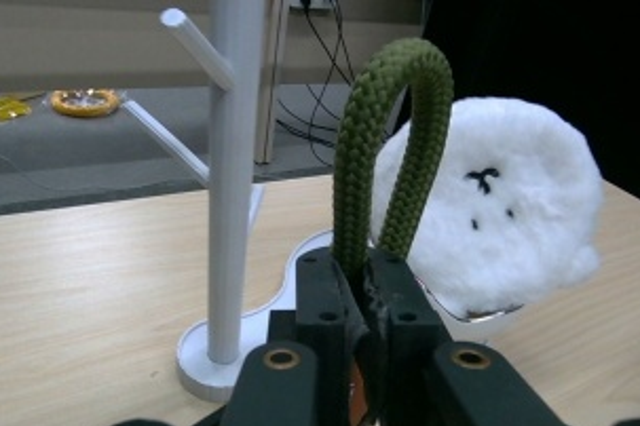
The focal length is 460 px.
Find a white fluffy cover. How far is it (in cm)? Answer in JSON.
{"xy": [493, 268], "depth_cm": 27.1}
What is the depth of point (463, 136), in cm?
26.3
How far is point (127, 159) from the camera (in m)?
1.748
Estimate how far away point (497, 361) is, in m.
0.071
